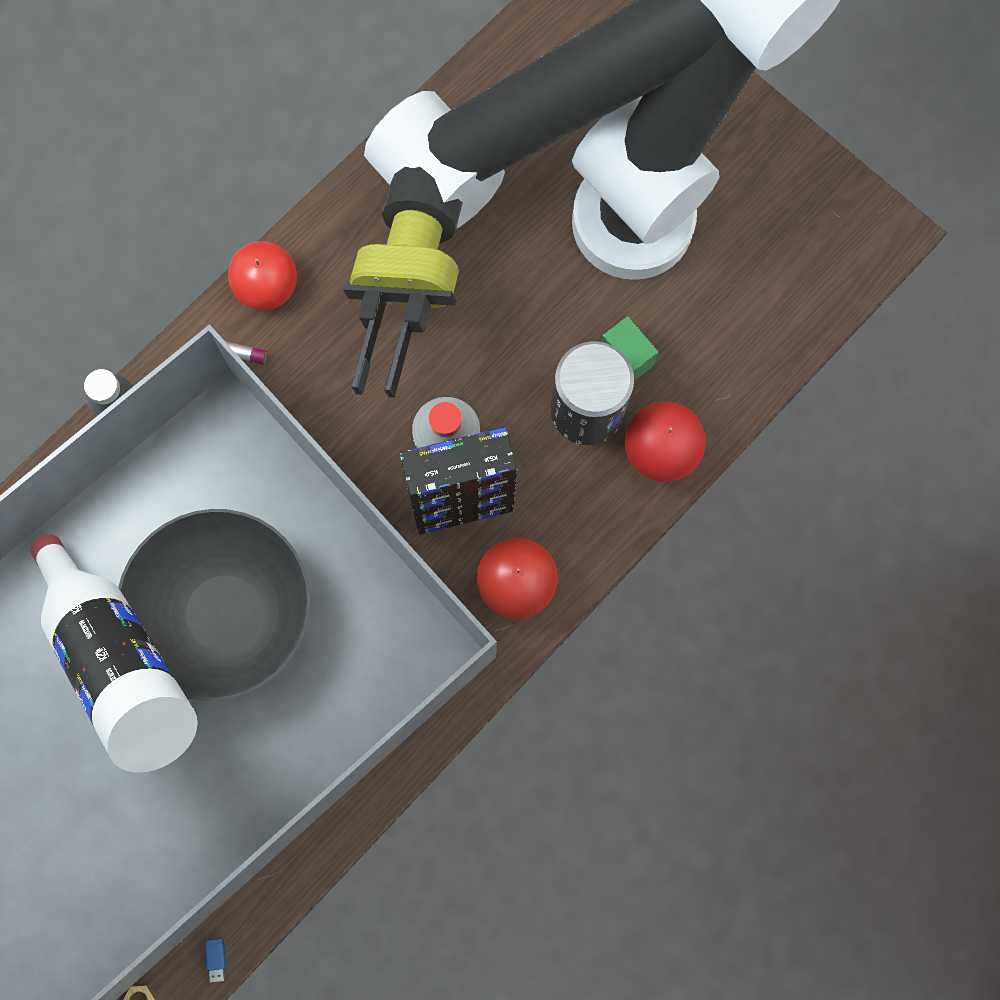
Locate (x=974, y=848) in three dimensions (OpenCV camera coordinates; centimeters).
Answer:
(69.4, 51.0, 213.6)

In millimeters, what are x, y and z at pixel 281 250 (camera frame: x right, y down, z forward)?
(-218, -248, 1454)

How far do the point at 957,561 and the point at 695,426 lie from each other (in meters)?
0.99

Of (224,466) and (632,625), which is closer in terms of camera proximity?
(224,466)

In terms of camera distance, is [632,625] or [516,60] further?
[632,625]

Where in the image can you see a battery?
(249, 353)

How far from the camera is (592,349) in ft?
4.50

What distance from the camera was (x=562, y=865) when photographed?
6.972 ft

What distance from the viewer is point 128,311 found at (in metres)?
2.31

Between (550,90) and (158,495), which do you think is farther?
(158,495)

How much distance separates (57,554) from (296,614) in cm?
23.1

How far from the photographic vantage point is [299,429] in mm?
1340

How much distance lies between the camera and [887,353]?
2.31m

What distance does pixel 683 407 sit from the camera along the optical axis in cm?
141.5

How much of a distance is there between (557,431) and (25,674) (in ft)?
1.87

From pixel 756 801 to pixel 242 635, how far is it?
1.02 meters

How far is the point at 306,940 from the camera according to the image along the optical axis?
209.8cm

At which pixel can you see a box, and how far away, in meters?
(461, 480), 1.278 meters

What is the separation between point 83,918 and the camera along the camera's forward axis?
135.4 centimetres
